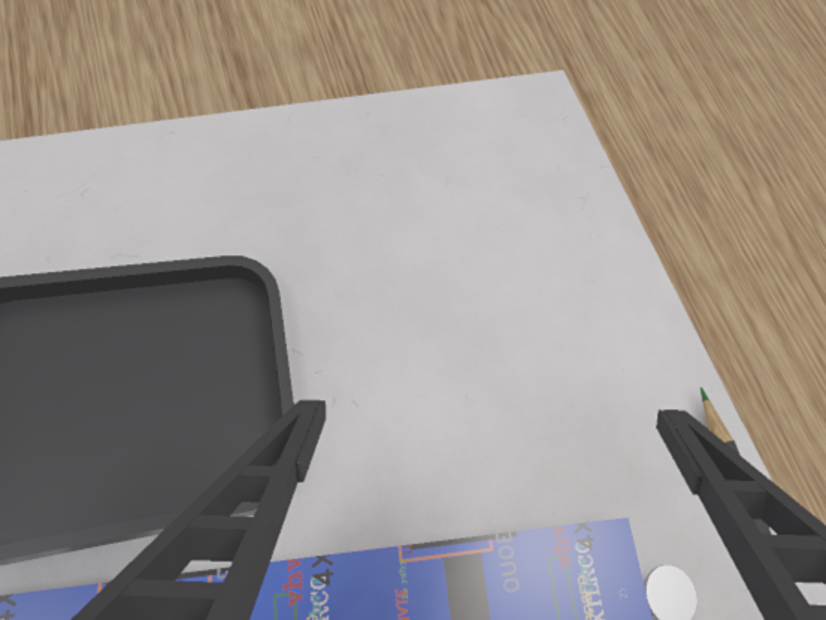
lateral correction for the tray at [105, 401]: left
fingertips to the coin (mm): right 70, down 102 and forward 53
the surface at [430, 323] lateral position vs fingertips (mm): left 17
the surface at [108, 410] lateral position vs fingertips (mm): left 125
